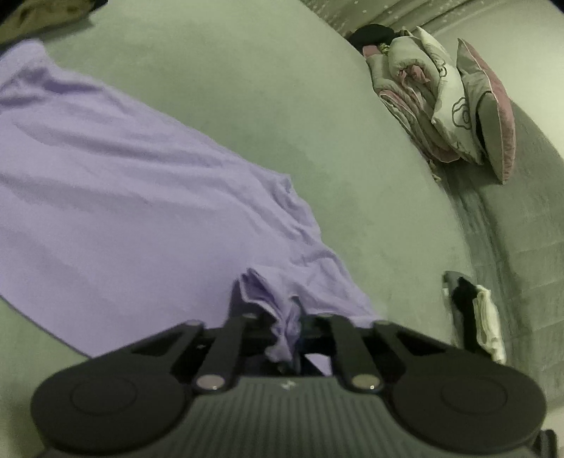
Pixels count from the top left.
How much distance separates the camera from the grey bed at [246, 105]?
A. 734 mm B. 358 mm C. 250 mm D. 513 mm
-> C
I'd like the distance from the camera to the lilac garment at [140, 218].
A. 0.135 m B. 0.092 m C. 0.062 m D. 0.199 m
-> A
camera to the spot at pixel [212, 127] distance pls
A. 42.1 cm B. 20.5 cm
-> B
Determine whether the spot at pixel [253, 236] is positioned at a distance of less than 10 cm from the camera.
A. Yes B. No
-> B
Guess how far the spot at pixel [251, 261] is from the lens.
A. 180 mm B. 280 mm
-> A
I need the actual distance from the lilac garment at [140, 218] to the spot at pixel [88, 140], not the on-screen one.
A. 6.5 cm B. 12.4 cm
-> A
